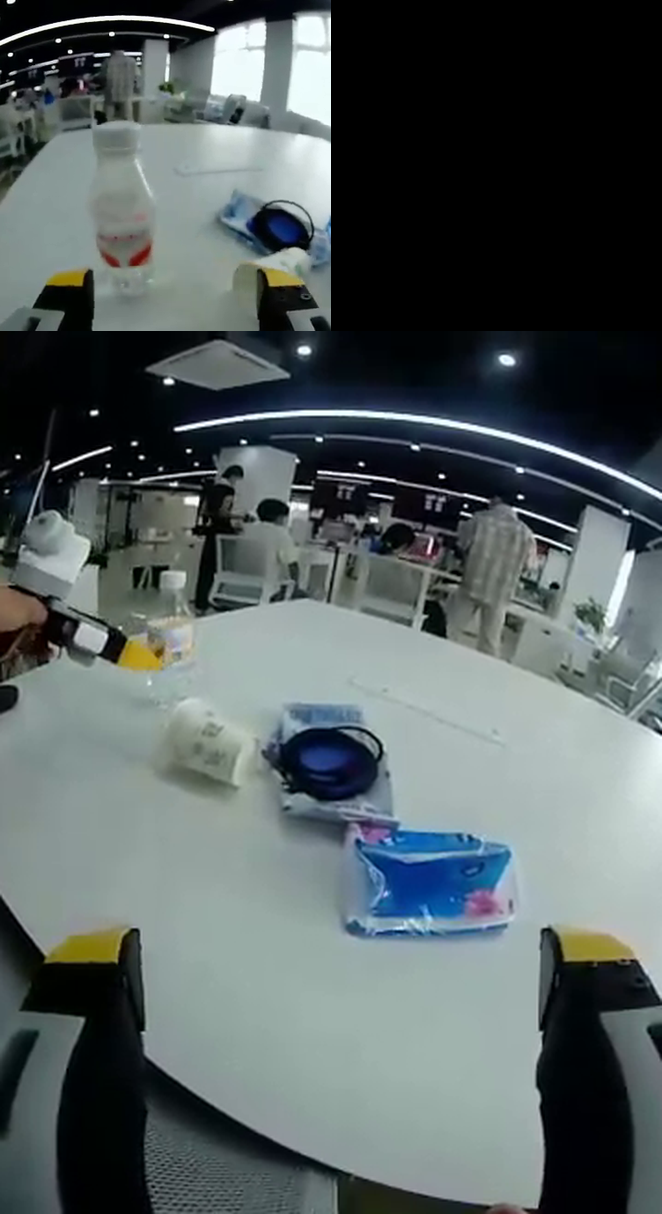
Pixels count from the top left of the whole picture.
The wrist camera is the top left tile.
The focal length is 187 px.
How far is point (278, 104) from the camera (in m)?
2.413
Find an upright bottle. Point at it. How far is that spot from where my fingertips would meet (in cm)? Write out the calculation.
Where the fingertips would meet: at (168, 265), depth ≈ 12.4 cm
Upright bottle: at (120, 209), depth ≈ 12.0 cm
Forward = object depth - fingertip depth = 12.0 - 12.4 = -0.4 cm
Right of the fingertips ≈ -3.2 cm
Down from the fingertips ≈ -4.0 cm
Straight-line distance = sqrt(forward^2 + right^2 + down^2) = sqrt((-0.4)^2 + (-3.2)^2 + (-4.0)^2) = 5.1 cm
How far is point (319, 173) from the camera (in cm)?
55.3
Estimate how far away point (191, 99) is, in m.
2.776
